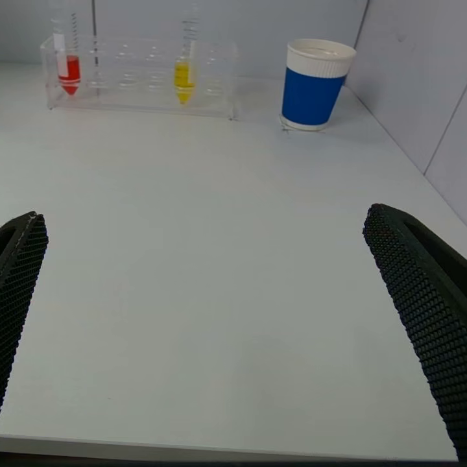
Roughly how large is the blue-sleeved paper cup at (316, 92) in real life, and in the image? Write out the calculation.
Physical size ≈ 11.0 cm
Edges: (313, 130), (322, 40)
Apparent size = √((322 − 313)² + (130 − 40)²) = 90 px
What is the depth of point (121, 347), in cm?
25.2
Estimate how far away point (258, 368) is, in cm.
24.5
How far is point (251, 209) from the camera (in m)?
0.373
